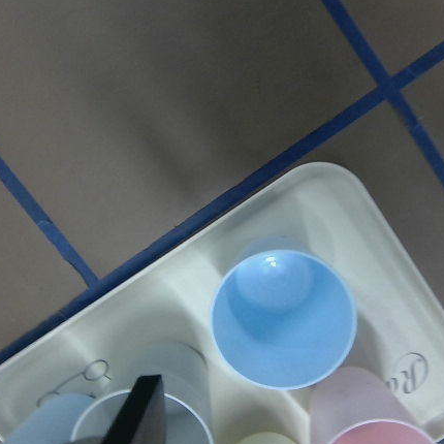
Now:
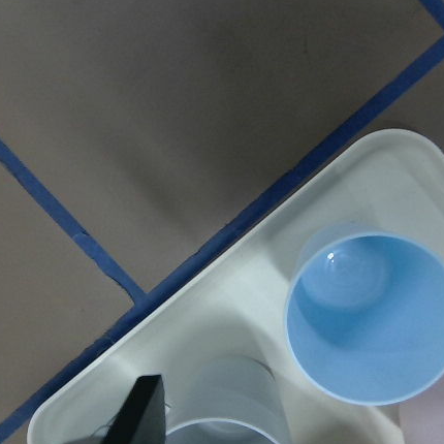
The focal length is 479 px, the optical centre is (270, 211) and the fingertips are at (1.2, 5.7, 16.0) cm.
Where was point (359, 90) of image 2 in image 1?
[300, 125]
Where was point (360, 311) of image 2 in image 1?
[284, 312]
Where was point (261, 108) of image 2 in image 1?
[216, 130]
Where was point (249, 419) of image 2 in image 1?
[179, 396]
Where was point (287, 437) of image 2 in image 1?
[208, 414]
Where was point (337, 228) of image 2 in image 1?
[268, 241]
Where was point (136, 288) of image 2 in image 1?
[91, 274]
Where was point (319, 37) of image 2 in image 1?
[271, 76]
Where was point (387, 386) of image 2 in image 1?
[292, 376]
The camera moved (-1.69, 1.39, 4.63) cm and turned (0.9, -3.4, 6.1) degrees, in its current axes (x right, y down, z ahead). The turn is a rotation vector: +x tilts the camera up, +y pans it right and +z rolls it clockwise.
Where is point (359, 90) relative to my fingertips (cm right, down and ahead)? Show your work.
Match in image 1: (300, 125)
Lens distortion: small
Without the rotation = (300, 125) rotated by (-0.9, 3.4, -6.1) degrees = (320, 128)
Parallax in x = 320 − 359 = -39 px
Pixels from centre = 320 − 270 = 50 px
Depth = (focal length × move right − pixels from centre × move ahead) / parallax = (479 × (-1.69) − 50 × 4.63) / (-39) = (-809.51 − 231.5) / (-39) = -1041.01 / (-39) = 26.7 cm
Right of the camera = (x − centre x) × depth / focal length = (359 − 270) × 26.7 / 479 = 5.0 cm
Down from the camera = (y − centre y) × depth / focal length = (90 − 211) × 26.7 / 479 = -6.7 cm
Offset = (right, down, depth) − fingertips = (5.0, -6.7, 26.7) − (1.2, 5.7, 16.0) = (3.8, -12.4, 10.7) cm
Between the fingers? no
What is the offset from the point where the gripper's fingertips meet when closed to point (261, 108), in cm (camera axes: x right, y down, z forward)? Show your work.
Match in image 1: (216, 130)
Lens distortion: small
Without the rotation = (216, 130) rotated by (-0.9, 3.4, -6.1) degrees = (237, 143)
Parallax in y = 143 − 108 = 35 px
Pixels from centre = 143 − 211 = -68 px
Depth = (focal length × move down − pixels from centre × move ahead) / parallax = (479 × 1.39 − (-68) × 4.63) / 35 = (665.81 − (-314.84)) / 35 = 980.65 / 35 = 28.0 cm
Right of the camera = (x − centre x) × depth / focal length = (261 − 270) × 28.0 / 479 = -0.5 cm
Down from the camera = (y − centre y) × depth / focal length = (108 − 211) × 28.0 / 479 = -6.0 cm
Offset = (right, down, depth) − fingertips = (-0.5, -6.0, 28.0) − (1.2, 5.7, 16.0) = (-1.7, -11.7, 12.0) cm
Between the fingers? no
